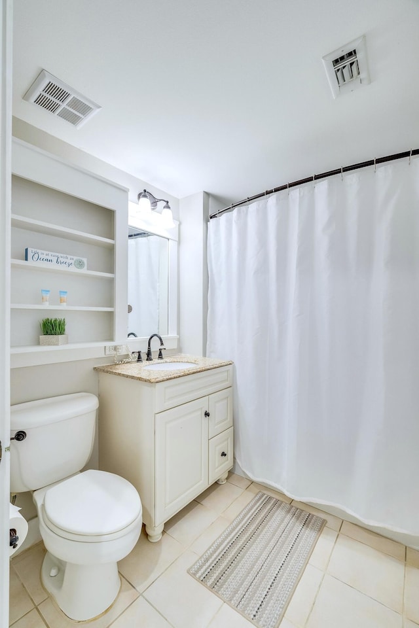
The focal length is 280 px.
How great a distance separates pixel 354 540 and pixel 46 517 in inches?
62.6

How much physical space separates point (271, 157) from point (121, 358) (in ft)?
5.53

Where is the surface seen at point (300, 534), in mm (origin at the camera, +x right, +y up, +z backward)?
(519, -1252, -1569)

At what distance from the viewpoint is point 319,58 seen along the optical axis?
43.4 inches

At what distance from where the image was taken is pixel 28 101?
1.31 metres

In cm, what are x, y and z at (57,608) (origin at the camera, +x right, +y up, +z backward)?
(-64, -124, -116)

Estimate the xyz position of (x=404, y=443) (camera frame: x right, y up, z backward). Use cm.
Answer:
(102, -68, -145)

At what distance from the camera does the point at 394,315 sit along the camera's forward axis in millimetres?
1451

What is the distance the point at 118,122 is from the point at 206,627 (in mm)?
2341

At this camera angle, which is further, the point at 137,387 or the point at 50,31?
the point at 137,387

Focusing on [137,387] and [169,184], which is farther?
[169,184]

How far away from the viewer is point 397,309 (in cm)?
144

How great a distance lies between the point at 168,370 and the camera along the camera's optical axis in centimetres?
172

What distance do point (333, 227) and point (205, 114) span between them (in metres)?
0.93

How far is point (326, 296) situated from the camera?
166cm

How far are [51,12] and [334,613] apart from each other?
8.30ft

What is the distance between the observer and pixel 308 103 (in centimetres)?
134

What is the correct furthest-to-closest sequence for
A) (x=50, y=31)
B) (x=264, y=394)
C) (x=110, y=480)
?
(x=264, y=394)
(x=110, y=480)
(x=50, y=31)

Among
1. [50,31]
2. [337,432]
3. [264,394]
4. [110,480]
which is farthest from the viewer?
[264,394]

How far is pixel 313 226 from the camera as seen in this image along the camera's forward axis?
5.63 feet

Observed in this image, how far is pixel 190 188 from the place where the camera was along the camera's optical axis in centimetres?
222

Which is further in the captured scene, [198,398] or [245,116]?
[198,398]

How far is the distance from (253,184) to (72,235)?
1372mm
